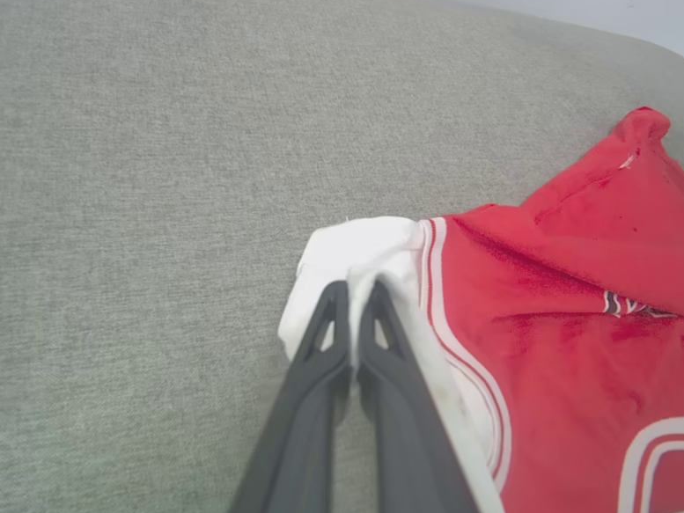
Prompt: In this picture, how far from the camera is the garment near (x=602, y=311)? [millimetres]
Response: 217

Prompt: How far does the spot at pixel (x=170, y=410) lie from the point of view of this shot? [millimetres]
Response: 155

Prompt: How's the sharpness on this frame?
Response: Soft and a bit blurry

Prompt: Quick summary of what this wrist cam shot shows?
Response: A dark two-fingered gripper is at the white part of a crumpled red and white garment lying on a grey fabric surface.

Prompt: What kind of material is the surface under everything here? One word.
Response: Fabric

